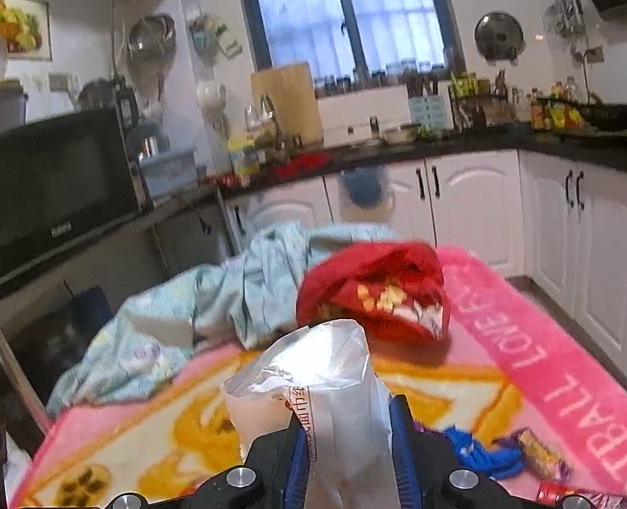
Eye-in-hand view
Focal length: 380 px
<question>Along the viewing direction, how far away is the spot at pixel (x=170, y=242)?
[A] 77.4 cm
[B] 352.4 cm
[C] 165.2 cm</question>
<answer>C</answer>
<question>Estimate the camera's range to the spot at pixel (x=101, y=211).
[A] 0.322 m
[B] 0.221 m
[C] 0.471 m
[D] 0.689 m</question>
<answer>D</answer>
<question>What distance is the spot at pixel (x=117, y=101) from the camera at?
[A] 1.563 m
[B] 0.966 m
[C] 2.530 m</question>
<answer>B</answer>
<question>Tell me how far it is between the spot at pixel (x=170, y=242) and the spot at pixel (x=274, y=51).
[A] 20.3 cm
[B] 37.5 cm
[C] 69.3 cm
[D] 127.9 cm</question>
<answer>D</answer>
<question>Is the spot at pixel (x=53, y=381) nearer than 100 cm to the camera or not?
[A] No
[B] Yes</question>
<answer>B</answer>
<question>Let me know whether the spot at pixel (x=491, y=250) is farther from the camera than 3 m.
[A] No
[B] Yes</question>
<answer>A</answer>
